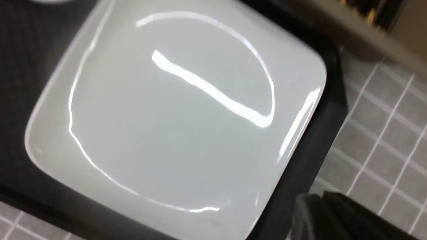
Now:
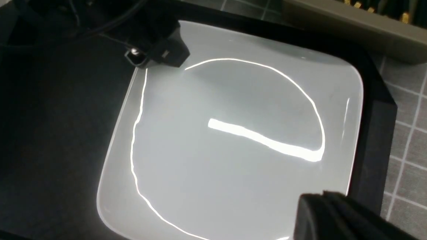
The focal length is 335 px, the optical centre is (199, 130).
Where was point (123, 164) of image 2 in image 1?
[63, 100]
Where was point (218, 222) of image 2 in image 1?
[152, 180]
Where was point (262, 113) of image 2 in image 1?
[223, 83]
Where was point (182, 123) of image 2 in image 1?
[138, 71]
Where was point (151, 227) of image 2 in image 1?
[82, 171]
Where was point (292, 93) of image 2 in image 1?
[257, 70]
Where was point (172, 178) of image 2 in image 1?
[115, 126]
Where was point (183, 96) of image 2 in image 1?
[146, 42]
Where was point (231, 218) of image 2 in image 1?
[166, 179]
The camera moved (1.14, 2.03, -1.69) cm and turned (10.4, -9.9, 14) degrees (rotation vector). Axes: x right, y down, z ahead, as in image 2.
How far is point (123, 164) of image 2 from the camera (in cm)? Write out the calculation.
Match in image 1: (63, 100)
Lens distortion: small
Corrected for the turn = (63, 100) rotated by (-10.4, 9.9, -14) degrees = (130, 186)
Disparity in y = 186 - 164 = 22 px
Pixels from centre = 186 - 130 = 56 px
Depth = (focal length · move down - pixels from centre · move ahead) / disparity = (335 · 2.03 - 56 · (-1.69)) / 22 = (680.05 - (-94.64)) / 22 = 774.69 / 22 = 35.2 cm
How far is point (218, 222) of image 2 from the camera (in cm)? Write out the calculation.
Match in image 1: (152, 180)
Lens distortion: small
Corrected for the turn = (152, 180) rotated by (-10.4, 9.9, -14) degrees = (231, 247)
Disparity in y = 247 - 222 = 25 px
Pixels from centre = 247 - 130 = 117 px
Depth = (focal length · move down - pixels from centre · move ahead) / disparity = (335 · 2.03 - 117 · (-1.69)) / 25 = (680.05 - (-197.73)) / 25 = 877.78 / 25 = 35.1 cm
